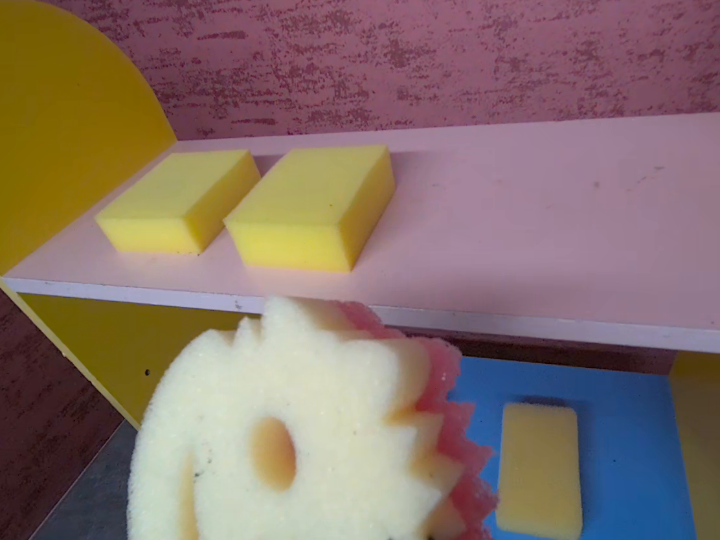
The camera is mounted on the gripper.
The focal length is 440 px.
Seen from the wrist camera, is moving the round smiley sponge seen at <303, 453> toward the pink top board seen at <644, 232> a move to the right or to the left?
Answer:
right
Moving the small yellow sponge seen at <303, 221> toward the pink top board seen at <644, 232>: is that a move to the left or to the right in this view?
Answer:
right
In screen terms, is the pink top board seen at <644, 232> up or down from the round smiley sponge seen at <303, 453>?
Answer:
up
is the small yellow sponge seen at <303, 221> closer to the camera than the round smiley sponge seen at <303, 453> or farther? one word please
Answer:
farther
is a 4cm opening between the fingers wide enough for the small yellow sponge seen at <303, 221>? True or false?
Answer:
false
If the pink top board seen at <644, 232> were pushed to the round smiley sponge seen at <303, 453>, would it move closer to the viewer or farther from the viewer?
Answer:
closer
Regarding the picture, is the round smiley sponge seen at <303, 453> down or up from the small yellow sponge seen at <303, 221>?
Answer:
down
